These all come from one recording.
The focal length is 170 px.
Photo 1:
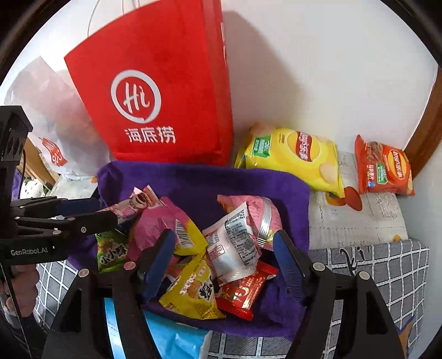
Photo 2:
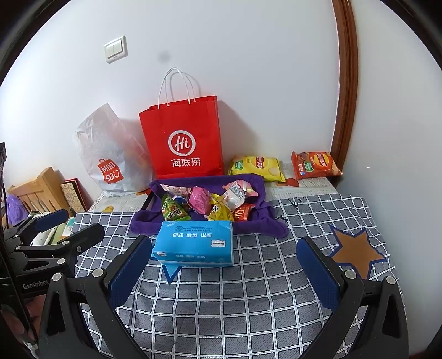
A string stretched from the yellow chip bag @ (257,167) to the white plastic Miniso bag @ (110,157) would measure 48.6 cm.
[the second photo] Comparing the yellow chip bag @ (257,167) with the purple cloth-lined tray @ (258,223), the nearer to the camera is the purple cloth-lined tray.
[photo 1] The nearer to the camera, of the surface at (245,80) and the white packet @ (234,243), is the white packet @ (234,243).
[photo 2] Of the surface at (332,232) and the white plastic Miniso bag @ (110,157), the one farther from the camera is the white plastic Miniso bag @ (110,157).
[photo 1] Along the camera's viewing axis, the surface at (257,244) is 16.0 cm out.
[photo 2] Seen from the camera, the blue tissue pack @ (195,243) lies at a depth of 30.7 cm.
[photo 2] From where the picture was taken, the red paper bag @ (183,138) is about 47.7 cm away.
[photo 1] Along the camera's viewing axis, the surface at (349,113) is 23.9 cm out.
